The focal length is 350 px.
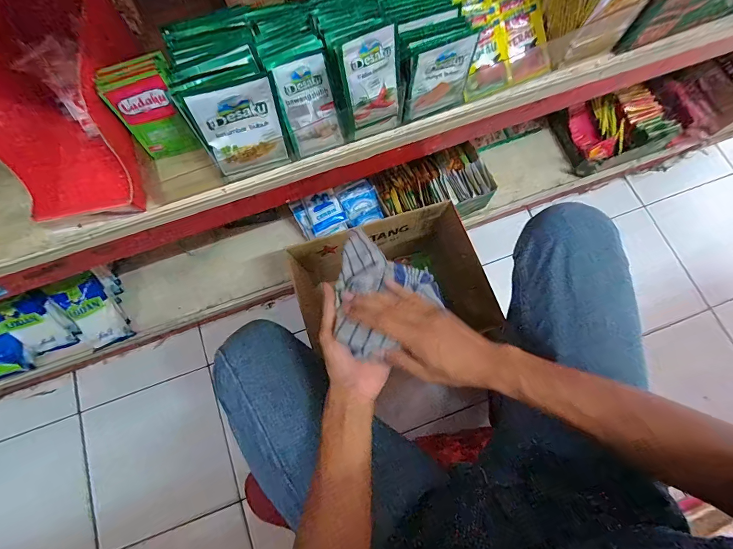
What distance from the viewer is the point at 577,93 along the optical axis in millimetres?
837

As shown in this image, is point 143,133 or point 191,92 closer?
point 191,92

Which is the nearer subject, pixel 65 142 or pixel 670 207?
pixel 65 142

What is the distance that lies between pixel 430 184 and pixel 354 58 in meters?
0.48

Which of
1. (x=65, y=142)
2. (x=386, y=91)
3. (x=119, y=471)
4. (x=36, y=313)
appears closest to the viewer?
(x=386, y=91)

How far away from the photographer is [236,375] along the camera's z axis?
457 mm

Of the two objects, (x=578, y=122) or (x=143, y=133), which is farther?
(x=578, y=122)

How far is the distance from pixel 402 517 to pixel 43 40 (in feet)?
2.14

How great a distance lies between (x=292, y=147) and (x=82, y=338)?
696 millimetres

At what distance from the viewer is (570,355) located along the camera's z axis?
0.41 metres

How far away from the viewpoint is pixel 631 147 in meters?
0.83

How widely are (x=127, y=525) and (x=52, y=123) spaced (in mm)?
851

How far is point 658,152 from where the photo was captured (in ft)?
2.91

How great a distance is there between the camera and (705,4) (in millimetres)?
442

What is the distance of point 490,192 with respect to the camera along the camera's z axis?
0.79 m

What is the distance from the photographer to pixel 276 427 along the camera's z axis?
428 mm

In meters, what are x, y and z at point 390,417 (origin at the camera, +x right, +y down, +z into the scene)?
(0.057, 0.337, 0.825)

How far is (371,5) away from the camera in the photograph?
0.37m

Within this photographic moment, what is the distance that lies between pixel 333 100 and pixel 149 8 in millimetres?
317

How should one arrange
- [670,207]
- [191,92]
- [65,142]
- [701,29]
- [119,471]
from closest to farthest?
[191,92]
[65,142]
[701,29]
[119,471]
[670,207]

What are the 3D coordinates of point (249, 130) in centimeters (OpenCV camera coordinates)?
(-12.0, -14.7, 35.7)

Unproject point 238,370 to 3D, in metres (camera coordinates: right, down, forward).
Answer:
(-0.168, 0.126, 0.460)

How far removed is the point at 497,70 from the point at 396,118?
141mm
